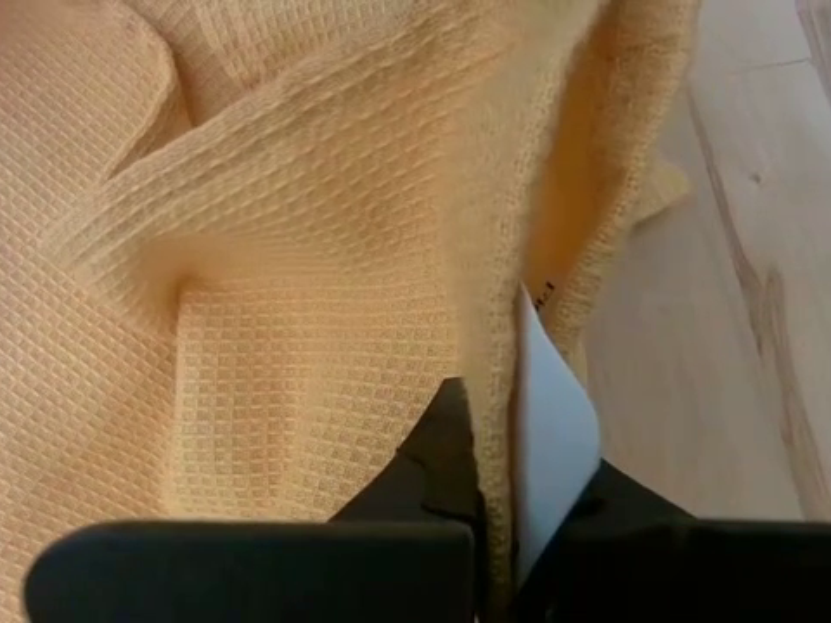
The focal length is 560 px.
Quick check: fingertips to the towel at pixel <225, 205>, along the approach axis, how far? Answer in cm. ~3.1 cm.
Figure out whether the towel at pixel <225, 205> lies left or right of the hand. Left.
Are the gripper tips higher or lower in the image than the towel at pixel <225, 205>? Lower.
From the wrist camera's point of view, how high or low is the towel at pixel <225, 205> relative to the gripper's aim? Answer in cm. Up 3.6 cm.
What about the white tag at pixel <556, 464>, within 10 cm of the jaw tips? Yes.
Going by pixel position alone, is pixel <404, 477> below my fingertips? Yes.
